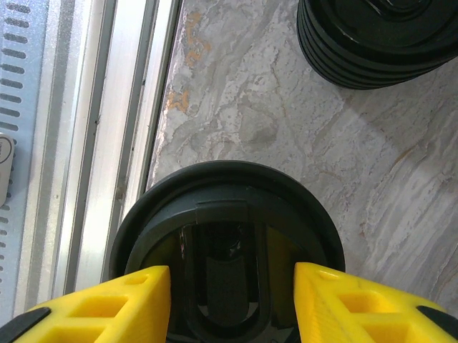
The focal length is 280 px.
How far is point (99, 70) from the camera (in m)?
0.21
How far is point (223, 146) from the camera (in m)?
0.21
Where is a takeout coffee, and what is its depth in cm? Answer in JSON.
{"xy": [225, 215], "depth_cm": 8.6}
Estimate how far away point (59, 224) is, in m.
0.23
